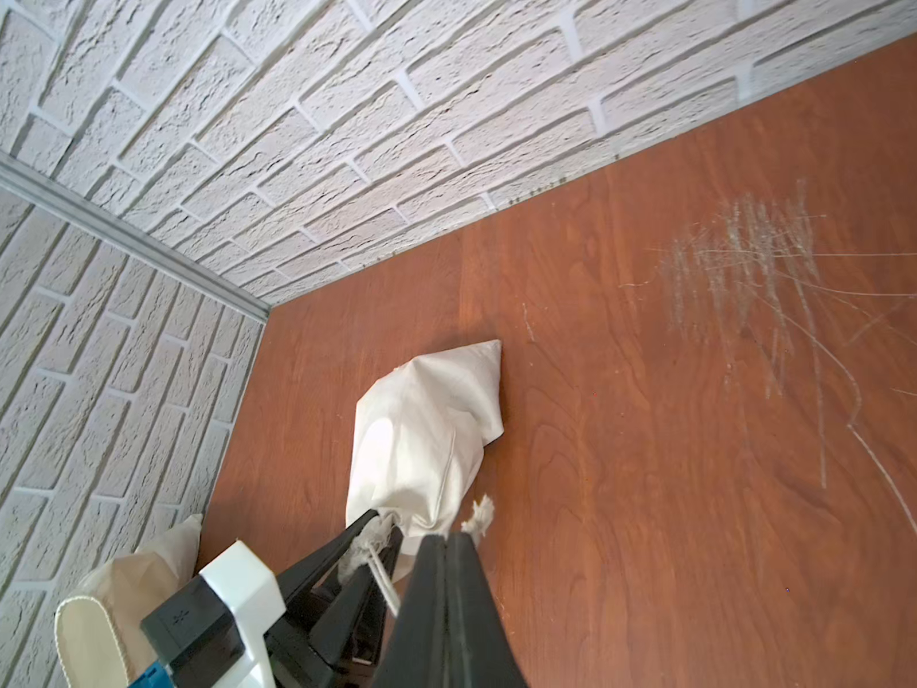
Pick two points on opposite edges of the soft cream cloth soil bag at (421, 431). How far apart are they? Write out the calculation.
Physical span ≈ 13.6 cm
Edge pixels: (361, 398), (480, 463)
Apparent span = √((480 - 361)² + (463 - 398)²) = 136 px
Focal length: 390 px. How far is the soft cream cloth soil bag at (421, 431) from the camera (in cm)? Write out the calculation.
Depth = focal length × physical span / apparent span = 390 × 13.6 / 136 = 39.0 cm
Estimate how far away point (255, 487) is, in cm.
63.1
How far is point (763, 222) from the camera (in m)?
0.353
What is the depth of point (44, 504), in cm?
57.1
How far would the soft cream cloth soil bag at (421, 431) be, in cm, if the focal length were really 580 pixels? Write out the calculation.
Depth = focal length × physical span / apparent span = 580 × 13.6 / 136 = 58.0 cm
